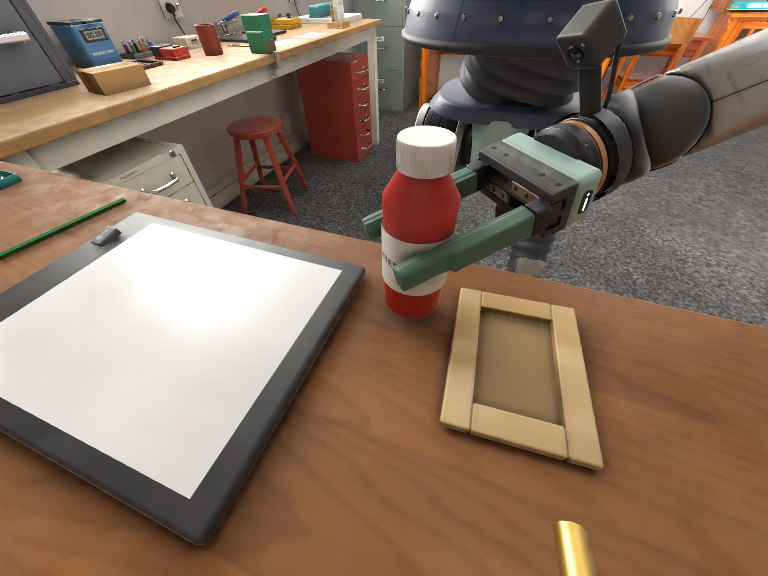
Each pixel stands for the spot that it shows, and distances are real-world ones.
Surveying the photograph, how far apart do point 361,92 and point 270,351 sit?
7.493ft

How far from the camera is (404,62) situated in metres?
2.785

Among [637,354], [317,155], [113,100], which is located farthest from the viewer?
[317,155]

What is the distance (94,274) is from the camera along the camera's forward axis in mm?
300

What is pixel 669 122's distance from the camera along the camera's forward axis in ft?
0.687

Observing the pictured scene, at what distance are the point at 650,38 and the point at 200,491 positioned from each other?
2.119ft

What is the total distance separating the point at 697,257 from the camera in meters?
1.466

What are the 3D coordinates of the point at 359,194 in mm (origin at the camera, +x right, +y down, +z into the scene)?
(-160, -612, 1942)

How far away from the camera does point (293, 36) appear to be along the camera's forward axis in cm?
149.0

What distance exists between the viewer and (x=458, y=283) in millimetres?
298

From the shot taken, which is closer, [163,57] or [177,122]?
[163,57]

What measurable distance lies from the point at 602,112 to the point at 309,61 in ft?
5.468

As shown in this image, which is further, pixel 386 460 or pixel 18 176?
pixel 18 176

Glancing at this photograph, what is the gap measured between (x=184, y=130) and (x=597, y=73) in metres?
1.922

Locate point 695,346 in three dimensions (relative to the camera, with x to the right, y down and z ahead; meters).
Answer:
(0.256, 0.048, 0.244)

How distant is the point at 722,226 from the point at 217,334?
2.464 m

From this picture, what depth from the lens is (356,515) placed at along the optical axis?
173mm

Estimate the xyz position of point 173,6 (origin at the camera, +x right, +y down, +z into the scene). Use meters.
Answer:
(-0.945, -1.264, 1.333)

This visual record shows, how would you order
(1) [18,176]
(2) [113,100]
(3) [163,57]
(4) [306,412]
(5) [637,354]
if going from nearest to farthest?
(4) [306,412]
(5) [637,354]
(1) [18,176]
(2) [113,100]
(3) [163,57]

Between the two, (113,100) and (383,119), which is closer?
(113,100)

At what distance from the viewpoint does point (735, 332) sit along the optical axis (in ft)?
0.829

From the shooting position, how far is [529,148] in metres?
0.223

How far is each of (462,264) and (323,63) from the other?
2.225m
